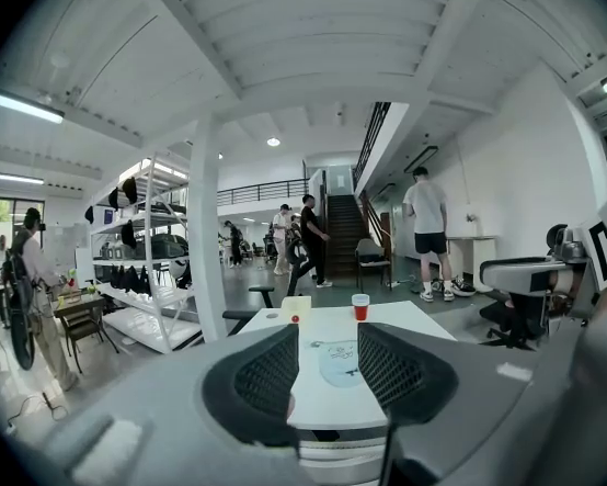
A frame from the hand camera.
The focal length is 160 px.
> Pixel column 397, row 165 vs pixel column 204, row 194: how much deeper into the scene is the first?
Pixel column 397, row 165 sits 1.83 meters further back.
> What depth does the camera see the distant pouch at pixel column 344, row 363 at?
Its depth is about 0.37 meters.
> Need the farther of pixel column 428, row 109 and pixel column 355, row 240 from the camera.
The farther one is pixel column 355, row 240.
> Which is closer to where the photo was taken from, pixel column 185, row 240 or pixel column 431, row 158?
Pixel column 185, row 240, it seems.
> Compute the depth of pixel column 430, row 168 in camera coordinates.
2.82 meters from the camera.
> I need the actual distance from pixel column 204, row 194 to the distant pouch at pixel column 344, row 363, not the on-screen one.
Approximately 1.85 meters.
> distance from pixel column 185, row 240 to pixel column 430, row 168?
4.51 meters
